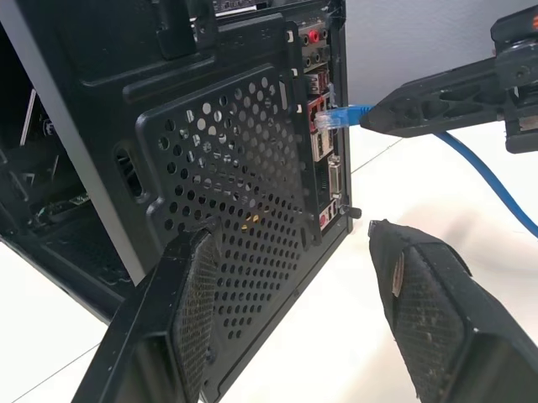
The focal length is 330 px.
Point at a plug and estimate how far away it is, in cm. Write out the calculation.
Pixel: (336, 117)
Endpoints: (314, 120), (362, 115)
Size in the image = √((362 − 314)² + (120 − 115)²) = 48 px
Physical size ≈ 3.1 cm
Distance = focal length × physical size ÷ size in the image = 330 × 3.1 ÷ 48 = 21.3 cm
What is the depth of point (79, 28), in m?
0.099
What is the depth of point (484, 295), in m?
0.062
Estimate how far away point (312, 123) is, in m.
0.218
